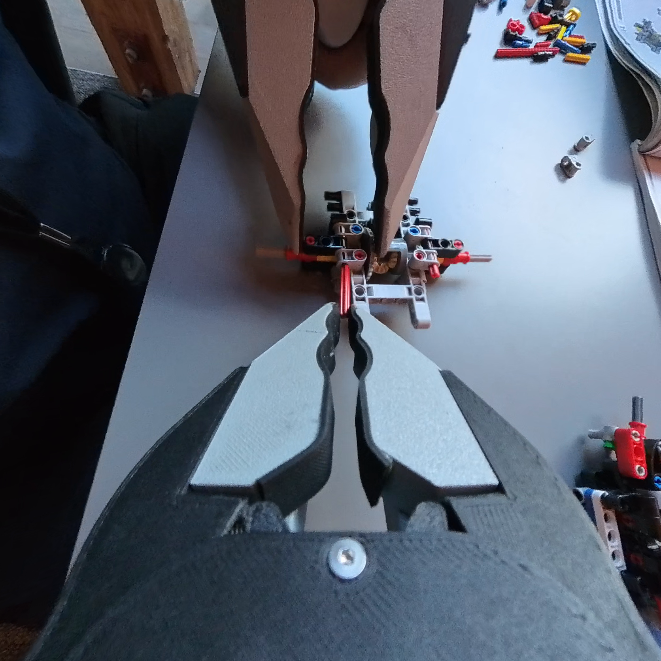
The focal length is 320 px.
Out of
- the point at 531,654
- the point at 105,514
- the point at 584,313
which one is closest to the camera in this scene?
the point at 531,654

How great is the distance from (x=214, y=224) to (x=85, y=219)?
85 mm

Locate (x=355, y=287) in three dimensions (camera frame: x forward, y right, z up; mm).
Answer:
(160, 14, 21)

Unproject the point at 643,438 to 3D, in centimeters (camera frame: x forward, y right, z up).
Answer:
(15.8, 16.6, -5.7)

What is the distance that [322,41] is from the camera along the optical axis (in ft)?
0.514

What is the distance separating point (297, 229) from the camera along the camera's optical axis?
0.495ft

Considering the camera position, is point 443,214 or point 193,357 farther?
point 443,214

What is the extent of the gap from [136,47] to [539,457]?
4.168 feet

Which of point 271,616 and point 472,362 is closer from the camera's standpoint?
point 271,616

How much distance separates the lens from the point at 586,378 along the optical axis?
0.185 metres

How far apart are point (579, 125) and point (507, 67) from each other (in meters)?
0.078

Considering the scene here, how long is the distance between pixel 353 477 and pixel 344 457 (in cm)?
1.0

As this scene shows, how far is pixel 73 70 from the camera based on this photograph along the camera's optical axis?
1070 millimetres

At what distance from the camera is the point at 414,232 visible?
0.174m

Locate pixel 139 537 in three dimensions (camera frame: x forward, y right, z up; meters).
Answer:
(0.056, -0.033, -0.036)

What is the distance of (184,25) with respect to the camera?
0.976 meters

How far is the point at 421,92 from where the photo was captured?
13.0cm

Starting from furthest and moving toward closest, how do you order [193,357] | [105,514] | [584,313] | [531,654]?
1. [584,313]
2. [193,357]
3. [105,514]
4. [531,654]

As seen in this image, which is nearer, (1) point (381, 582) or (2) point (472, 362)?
(1) point (381, 582)

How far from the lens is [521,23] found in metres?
0.286

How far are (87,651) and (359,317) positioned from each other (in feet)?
0.336

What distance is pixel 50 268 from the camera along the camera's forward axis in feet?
0.599

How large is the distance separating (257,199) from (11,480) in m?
0.236
